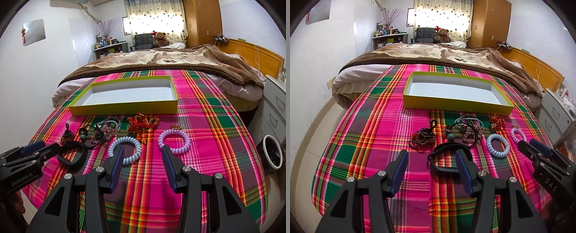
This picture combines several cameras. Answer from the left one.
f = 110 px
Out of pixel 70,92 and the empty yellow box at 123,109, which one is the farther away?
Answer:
pixel 70,92
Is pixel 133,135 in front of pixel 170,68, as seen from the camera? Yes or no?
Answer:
Yes.
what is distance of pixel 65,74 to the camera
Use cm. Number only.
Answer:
135.4
